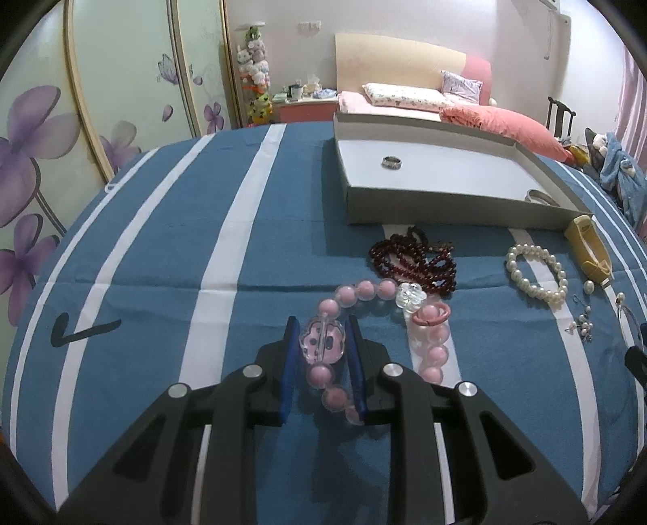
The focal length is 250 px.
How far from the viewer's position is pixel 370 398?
0.224ft

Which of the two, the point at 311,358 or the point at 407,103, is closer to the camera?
the point at 311,358

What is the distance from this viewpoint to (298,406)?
108 millimetres

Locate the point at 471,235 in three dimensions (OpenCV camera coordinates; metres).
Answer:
(0.126, -0.024, 0.183)

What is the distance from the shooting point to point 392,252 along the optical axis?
171mm

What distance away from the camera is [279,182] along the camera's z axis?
0.787 ft

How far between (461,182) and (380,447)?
0.27m

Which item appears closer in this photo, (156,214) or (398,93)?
(156,214)

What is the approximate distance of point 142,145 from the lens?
0.77 metres

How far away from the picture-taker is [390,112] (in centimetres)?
135.9

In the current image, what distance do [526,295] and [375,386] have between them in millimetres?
154

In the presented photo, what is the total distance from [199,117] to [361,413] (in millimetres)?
1663

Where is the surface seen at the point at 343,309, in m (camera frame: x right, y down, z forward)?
(0.012, 0.027, 0.143)

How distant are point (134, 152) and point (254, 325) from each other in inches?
41.51

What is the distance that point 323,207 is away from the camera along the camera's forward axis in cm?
20.8

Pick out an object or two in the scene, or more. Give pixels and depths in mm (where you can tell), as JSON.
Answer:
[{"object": "striped cloth", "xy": [161, 242], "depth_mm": 189}, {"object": "pink bead bracelet", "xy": [366, 290]}]

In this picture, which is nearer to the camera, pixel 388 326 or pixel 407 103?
pixel 388 326

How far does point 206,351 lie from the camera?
0.13m
